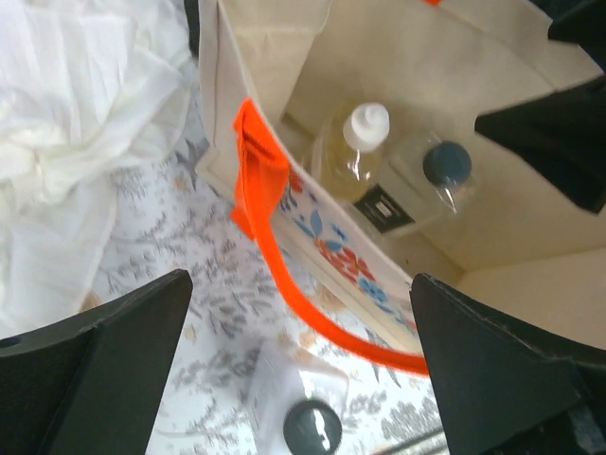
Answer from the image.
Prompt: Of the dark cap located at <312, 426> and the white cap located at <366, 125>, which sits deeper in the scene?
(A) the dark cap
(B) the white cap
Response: B

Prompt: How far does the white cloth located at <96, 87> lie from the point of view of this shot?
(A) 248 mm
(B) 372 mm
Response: B

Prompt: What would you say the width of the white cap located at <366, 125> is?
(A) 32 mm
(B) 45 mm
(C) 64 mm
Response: A

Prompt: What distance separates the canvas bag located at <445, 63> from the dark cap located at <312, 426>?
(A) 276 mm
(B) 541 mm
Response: A

